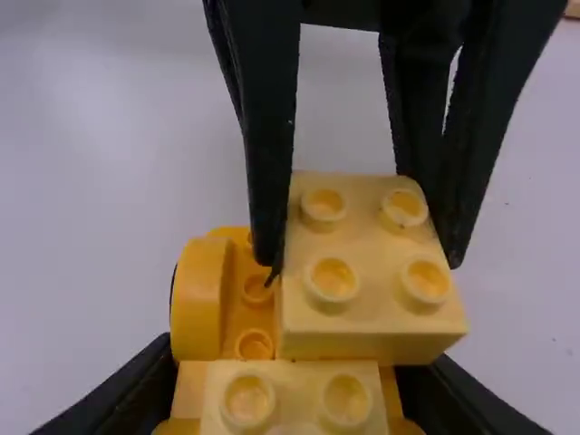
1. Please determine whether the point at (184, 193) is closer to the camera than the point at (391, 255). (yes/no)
No.
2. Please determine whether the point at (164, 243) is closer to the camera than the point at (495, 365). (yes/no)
No.
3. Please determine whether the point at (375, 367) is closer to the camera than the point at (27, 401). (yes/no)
Yes.
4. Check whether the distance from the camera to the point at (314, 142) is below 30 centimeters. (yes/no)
Yes.
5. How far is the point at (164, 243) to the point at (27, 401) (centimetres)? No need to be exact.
6
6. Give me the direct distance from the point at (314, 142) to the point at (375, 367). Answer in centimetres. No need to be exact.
13
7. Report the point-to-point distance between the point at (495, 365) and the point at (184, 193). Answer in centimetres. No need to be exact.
13
